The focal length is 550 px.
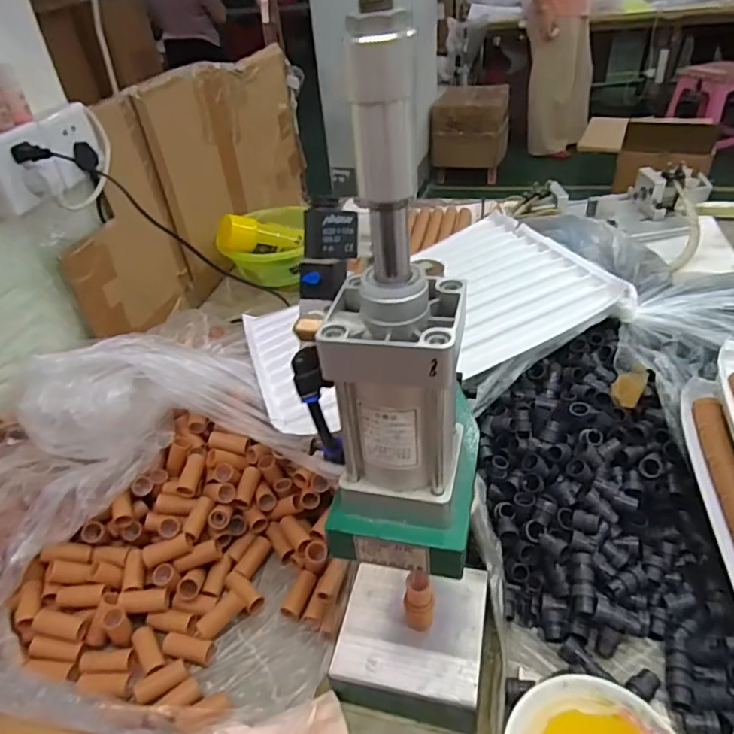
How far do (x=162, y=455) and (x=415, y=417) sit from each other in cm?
43.6

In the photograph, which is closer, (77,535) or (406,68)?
(406,68)

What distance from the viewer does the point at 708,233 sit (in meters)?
1.034

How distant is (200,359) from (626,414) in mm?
489

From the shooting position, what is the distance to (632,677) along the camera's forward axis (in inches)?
18.83

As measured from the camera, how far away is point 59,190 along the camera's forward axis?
2.216 feet

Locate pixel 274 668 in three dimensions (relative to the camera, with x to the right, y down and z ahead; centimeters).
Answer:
(-8.7, 28.2, 52.0)

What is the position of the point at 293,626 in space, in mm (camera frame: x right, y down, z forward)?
(-73, 256, 548)

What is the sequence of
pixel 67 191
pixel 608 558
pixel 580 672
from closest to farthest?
pixel 580 672
pixel 608 558
pixel 67 191

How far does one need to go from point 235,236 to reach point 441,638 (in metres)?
0.788

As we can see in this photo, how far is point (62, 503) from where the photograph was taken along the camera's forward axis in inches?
22.45

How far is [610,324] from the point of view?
0.722 metres

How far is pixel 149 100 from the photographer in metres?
0.877

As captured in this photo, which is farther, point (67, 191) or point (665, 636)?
point (67, 191)

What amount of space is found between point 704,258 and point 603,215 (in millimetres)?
216

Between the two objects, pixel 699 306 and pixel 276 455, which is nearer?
pixel 276 455

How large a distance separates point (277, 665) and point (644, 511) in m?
0.394

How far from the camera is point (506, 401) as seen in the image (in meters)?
0.660

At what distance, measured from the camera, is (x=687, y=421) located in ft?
1.884

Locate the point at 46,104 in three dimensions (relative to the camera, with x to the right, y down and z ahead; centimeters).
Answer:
(-40.6, -33.2, 69.2)

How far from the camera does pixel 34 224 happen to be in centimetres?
70.5

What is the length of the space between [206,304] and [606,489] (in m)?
0.783

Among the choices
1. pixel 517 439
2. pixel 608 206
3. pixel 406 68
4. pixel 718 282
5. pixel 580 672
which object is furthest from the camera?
pixel 608 206
